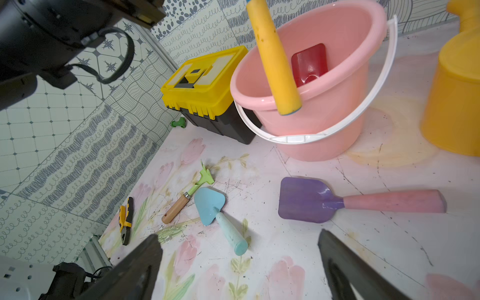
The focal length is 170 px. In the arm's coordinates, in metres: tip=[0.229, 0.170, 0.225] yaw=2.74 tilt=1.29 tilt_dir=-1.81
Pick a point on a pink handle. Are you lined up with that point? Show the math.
Pink handle: pixel (424, 200)
Where the gripper would land if lowered vertically: (316, 292)
Offset right in the picture ≈ 0.153 m
Offset up in the picture ≈ 0.069 m
Picture right, in the arm's axes = (cos(yaw), sin(yaw)) = (cos(2.74), sin(2.74)) = (-0.920, 0.391)
Picture up, in the arm's axes = (-sin(yaw), cos(yaw)) = (-0.391, -0.920)
Move = offset right · picture right + offset up · picture up = 0.153 · (-0.920, 0.391) + 0.069 · (-0.391, -0.920) = (-0.168, -0.004) m
Goal = tip + move = (0.229, 0.170) + (-0.168, -0.004) = (0.061, 0.166) m
Distance to move = √((-0.168)² + (-0.004)²) = 0.168 m
Lined up (within 0.02 m)? 0.168 ≥ 0.02, so no
